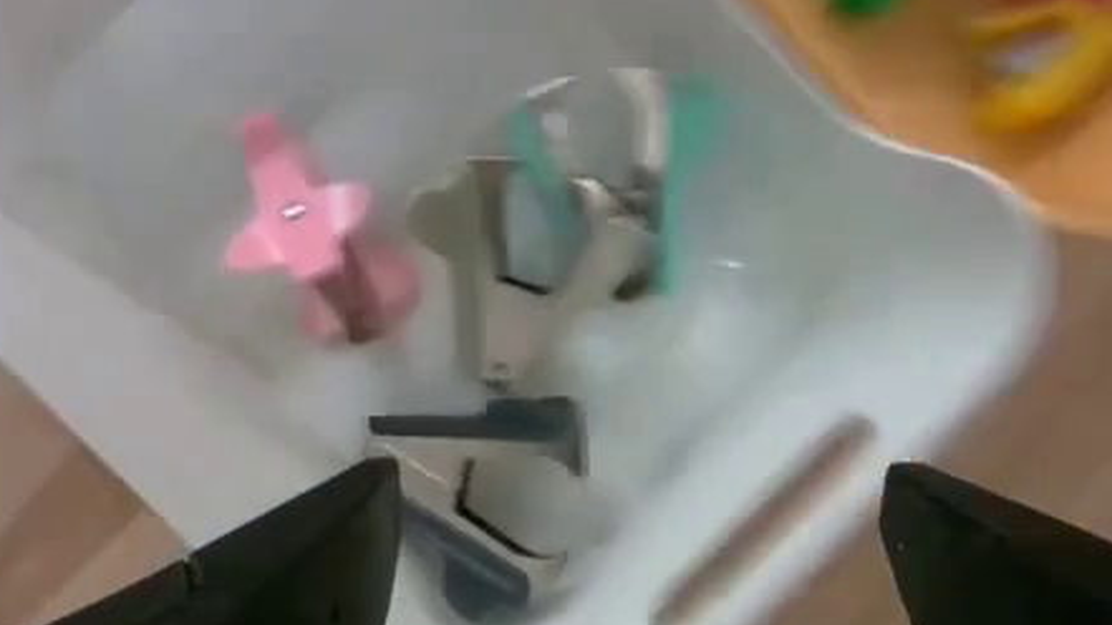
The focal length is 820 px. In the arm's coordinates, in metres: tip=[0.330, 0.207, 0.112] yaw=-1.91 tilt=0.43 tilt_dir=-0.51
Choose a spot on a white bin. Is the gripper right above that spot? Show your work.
White bin: pixel (21, 61)
Going straight down, the gripper lands at: (587, 476)
Error right in the image ≈ -0.128 m
Error up in the image ≈ 0.094 m
Image right, in the arm's axes = (cos(yaw), sin(yaw)) = (cos(-1.91), sin(-1.91)) = (-0.333, -0.943)
Image up, in the arm's axes = (-sin(yaw), cos(yaw)) = (0.943, -0.333)
Move = error right × image right + error up × image up = -0.128 × (-0.333, -0.943) + 0.094 × (0.943, -0.333) = (0.131, 0.089) m
New position = tip + move = (0.330, 0.207) + (0.131, 0.089) = (0.461, 0.296) m
Distance to move = √(0.131² + 0.089²) = 0.158 m
Lined up (within 0.02 m)? 0.158 ≥ 0.02, so no
